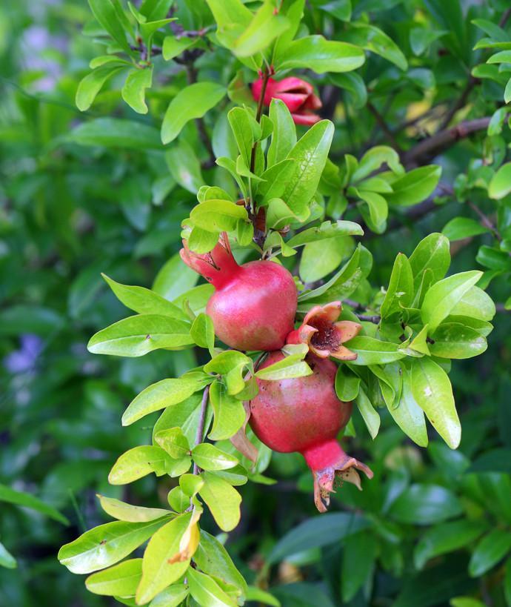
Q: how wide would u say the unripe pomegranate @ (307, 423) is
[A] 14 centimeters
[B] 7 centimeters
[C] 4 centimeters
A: C
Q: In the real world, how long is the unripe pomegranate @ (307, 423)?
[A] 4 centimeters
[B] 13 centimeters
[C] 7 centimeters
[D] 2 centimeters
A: C
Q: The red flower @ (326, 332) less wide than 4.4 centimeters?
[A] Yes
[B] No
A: A
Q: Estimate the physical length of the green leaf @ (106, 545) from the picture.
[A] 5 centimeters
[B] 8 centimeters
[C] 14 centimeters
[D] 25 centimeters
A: A
